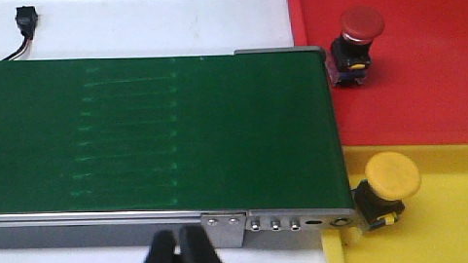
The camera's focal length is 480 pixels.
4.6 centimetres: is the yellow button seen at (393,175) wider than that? no
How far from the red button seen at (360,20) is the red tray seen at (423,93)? The straight-line distance between the red tray seen at (423,93) and the red button seen at (360,20) is 11.1 centimetres.
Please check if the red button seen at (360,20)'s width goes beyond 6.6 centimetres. no
